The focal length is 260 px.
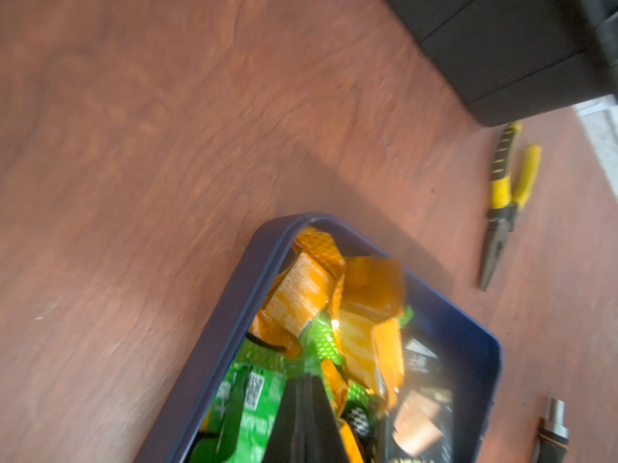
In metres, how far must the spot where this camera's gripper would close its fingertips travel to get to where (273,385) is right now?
0.045

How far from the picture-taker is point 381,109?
0.686 ft

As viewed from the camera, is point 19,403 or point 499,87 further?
point 499,87

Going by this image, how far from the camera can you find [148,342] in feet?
0.456

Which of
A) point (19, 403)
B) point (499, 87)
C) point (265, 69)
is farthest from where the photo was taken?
point (499, 87)

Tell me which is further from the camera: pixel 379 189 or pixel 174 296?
pixel 379 189

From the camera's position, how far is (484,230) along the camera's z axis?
0.267 meters

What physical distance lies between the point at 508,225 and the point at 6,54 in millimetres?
376

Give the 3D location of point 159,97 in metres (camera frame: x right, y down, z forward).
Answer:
(-0.082, -0.069, 0.142)

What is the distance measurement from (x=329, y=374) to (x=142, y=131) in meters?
0.170

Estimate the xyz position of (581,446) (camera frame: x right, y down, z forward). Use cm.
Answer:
(38.1, 28.2, 36.0)

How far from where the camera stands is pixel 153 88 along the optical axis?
141mm

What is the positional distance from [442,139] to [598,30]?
102mm

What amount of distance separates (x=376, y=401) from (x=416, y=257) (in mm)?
118

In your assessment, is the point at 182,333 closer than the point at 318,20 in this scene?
Yes

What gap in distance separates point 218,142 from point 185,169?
0.081 ft

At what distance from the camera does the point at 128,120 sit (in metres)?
0.136

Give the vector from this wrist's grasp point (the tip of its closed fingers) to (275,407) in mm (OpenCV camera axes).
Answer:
(-16, 29, 32)

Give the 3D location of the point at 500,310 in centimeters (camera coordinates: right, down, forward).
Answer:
(20.6, 8.0, 28.0)

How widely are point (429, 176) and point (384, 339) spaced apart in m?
0.153

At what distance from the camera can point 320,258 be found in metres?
0.162

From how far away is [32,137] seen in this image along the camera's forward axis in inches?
4.72

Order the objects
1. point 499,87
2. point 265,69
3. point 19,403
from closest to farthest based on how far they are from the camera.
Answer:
point 19,403
point 265,69
point 499,87

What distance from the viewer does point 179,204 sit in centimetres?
14.6

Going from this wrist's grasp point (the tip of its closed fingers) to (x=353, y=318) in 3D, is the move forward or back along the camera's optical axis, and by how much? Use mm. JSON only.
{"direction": "forward", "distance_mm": 53}

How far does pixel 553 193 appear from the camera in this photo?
32.9 cm

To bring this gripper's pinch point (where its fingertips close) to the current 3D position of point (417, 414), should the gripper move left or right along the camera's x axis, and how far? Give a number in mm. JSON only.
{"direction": "right", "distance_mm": 64}
